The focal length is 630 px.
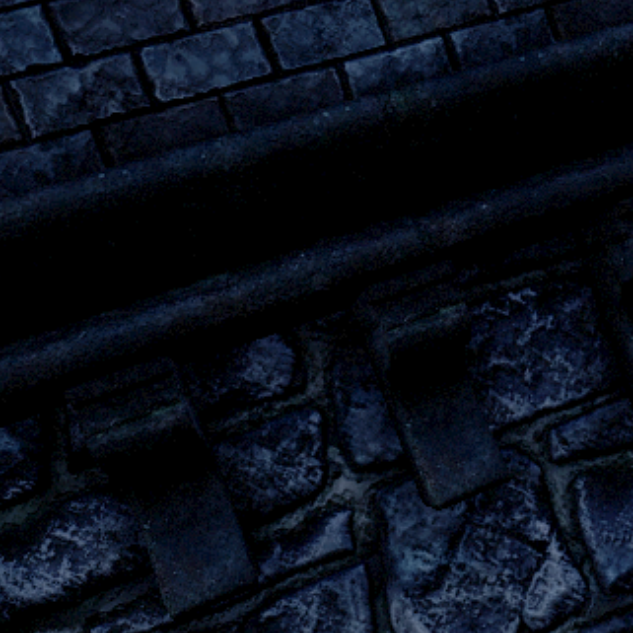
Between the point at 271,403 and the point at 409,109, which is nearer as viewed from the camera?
the point at 409,109

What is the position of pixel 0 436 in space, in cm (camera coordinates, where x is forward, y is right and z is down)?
(233, -110, 45)

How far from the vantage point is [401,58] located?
7.08ft

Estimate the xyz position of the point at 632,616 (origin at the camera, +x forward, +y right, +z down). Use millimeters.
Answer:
(2373, 1337, 1267)

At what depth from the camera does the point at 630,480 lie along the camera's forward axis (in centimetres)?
248

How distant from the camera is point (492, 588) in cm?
235

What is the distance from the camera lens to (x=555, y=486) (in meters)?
2.45

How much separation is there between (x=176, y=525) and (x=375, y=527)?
747 millimetres

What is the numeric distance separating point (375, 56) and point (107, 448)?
1493mm

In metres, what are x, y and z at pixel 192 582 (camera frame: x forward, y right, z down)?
(2.10, -0.42, 0.92)

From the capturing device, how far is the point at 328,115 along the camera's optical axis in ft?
6.70

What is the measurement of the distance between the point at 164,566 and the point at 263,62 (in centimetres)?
166

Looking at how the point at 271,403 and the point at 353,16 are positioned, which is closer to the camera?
the point at 353,16

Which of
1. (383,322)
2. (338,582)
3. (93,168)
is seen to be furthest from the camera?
(338,582)

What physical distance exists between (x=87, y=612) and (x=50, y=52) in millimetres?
1816

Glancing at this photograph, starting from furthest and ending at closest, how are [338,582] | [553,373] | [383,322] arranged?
[553,373]
[338,582]
[383,322]

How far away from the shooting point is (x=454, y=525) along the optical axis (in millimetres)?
2389

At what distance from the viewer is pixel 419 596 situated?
233cm

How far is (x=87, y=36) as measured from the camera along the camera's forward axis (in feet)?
6.83

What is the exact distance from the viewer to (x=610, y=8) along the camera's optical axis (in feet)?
7.41

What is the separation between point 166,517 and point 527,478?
4.64ft

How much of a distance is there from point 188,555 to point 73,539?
1.47ft

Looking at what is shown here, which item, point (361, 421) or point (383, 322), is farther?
point (361, 421)
